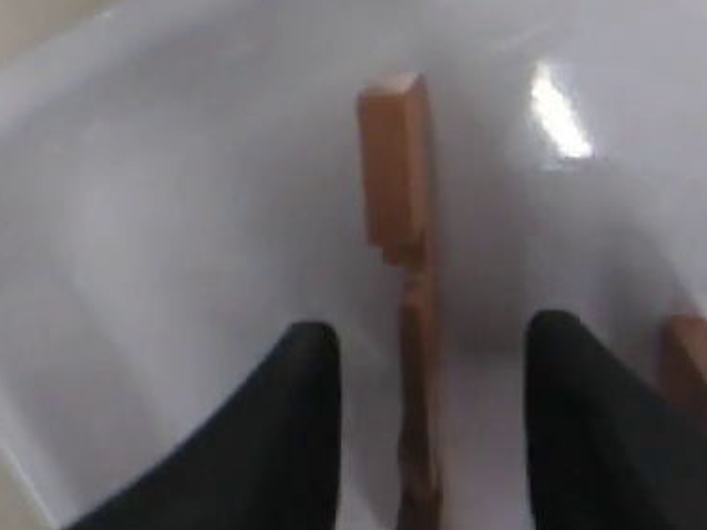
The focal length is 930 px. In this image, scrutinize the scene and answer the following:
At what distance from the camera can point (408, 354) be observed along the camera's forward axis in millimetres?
115

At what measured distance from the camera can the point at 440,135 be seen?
129mm

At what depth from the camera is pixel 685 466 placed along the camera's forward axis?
0.261ft

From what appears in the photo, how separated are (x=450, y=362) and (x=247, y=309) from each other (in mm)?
31

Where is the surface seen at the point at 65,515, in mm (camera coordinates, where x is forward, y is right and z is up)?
(145, -42, -36)

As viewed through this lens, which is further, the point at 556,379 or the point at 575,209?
the point at 575,209

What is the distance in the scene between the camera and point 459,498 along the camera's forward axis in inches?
5.71

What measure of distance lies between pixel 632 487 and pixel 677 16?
72 mm

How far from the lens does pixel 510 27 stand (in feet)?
0.408

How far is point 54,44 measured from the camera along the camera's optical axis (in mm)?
130

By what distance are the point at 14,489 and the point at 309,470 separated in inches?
2.90

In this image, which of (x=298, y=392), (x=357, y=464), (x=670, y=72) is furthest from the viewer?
(x=357, y=464)

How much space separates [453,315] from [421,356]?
0.93 inches

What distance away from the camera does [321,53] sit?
0.127m

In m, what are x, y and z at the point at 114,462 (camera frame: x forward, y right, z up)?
(0.145, -0.035, -0.029)

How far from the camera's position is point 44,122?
0.431ft

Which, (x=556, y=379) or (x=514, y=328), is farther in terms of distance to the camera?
(x=514, y=328)

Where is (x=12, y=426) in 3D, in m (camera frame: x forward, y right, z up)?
(0.141, -0.049, -0.023)

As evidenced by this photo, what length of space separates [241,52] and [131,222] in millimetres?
30

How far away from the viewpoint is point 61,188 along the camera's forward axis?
0.135 m

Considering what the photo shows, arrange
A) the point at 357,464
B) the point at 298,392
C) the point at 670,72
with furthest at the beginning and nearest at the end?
the point at 357,464
the point at 670,72
the point at 298,392

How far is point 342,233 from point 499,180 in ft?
0.078

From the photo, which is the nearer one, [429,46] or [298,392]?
[298,392]
